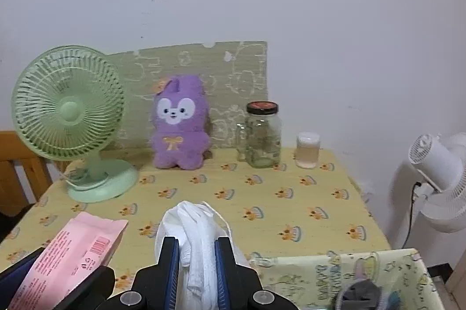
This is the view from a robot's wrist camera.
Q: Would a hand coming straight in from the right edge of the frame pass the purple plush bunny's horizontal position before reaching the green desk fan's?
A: yes
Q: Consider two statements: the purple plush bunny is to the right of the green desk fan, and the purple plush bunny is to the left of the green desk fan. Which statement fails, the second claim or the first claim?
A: the second claim
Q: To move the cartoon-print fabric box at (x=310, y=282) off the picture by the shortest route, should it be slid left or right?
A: right
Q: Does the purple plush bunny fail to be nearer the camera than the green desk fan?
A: yes
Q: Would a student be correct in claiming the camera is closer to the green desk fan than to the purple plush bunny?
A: yes
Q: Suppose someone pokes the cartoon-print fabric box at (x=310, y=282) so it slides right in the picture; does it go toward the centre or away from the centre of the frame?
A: away from the centre
